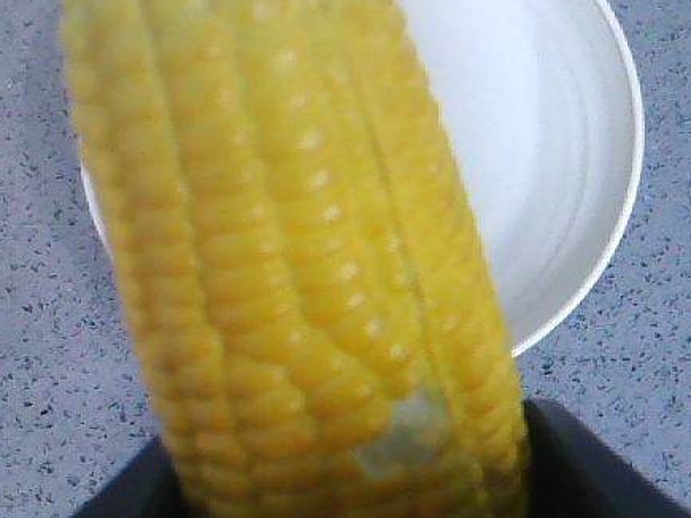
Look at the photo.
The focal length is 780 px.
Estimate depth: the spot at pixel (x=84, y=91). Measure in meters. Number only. 0.085
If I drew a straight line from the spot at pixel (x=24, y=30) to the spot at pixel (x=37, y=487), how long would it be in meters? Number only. 0.175
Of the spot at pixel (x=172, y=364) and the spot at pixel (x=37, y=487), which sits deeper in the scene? spot at pixel (x=37, y=487)
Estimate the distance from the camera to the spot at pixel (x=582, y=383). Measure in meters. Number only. 0.276
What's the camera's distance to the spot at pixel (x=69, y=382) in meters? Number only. 0.285
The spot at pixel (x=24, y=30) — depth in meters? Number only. 0.316
